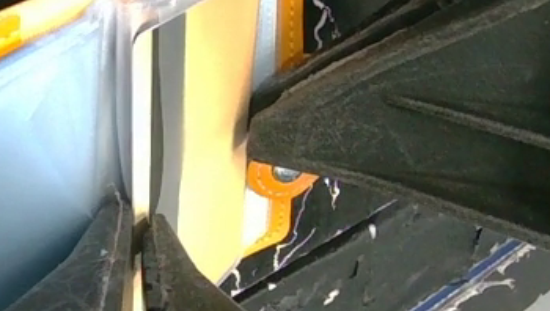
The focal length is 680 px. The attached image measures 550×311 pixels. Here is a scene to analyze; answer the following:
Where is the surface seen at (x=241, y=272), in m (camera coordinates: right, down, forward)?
(-0.012, 0.037, 0.220)

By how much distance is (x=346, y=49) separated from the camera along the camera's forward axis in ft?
0.571

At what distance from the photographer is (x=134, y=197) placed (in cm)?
13.8

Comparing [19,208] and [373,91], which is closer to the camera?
[19,208]

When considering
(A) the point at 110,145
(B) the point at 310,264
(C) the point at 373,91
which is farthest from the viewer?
(B) the point at 310,264

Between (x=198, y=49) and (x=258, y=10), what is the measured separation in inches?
1.04

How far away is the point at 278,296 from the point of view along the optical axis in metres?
0.246

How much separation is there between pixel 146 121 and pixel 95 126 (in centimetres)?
1.2

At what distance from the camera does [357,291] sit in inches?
11.01

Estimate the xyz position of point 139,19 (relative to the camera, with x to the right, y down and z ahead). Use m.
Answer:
(-0.026, -0.026, 0.125)

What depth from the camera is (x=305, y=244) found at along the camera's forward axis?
0.238 meters

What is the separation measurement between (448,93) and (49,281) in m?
0.102

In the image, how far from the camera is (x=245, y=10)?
6.50 inches

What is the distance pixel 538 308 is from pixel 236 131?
11.48 inches

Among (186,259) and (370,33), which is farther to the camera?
(370,33)

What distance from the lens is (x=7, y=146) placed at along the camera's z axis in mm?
114

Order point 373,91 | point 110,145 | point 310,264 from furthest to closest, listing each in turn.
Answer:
point 310,264
point 373,91
point 110,145

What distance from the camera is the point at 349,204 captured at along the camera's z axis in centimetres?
24.6

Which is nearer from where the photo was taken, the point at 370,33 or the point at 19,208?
the point at 19,208

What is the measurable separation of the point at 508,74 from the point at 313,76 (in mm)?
42

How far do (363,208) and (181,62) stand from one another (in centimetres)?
12.5

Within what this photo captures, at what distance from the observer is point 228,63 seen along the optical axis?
16.4cm

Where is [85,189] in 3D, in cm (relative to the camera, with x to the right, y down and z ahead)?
(-3.8, 0.7, 13.1)
